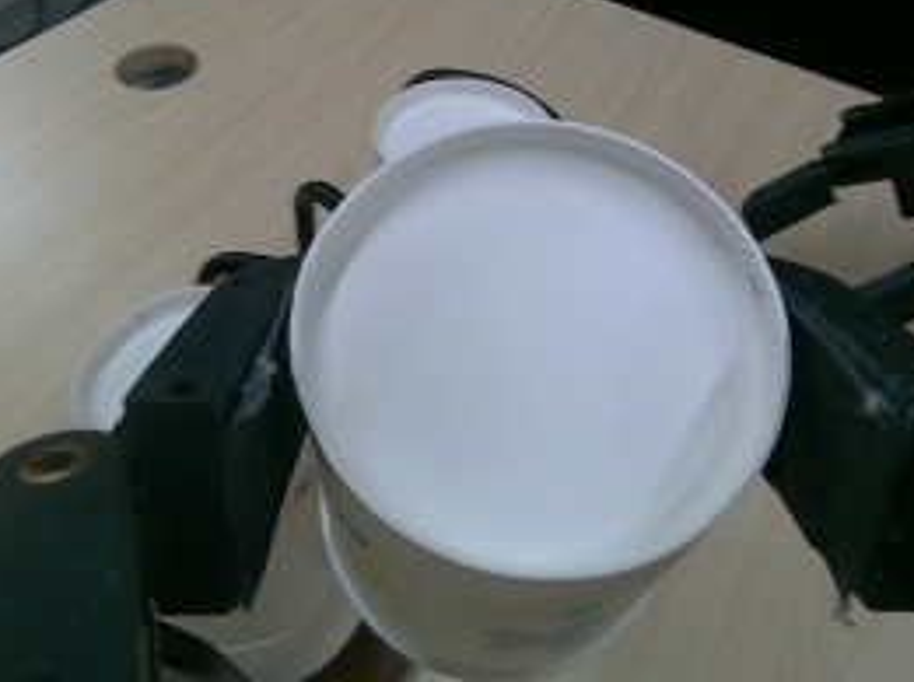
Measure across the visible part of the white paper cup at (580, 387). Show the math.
Actual span ≈ 5.1 cm
Endpoints: (318, 440), (785, 346)
Span in pixels = √((785 − 318)² + (440 − 346)²) = 476 px
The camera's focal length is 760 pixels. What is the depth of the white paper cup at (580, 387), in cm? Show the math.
Depth = focal length × actual span / span in pixels = 760 × 5.1 / 476 = 8.1 cm
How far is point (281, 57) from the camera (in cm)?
48.2
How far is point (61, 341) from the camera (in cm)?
33.0
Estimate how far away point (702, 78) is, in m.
0.50
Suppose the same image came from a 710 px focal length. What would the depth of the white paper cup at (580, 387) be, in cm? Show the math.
Depth = focal length × actual span / span in pixels = 710 × 5.1 / 476 = 7.6 cm
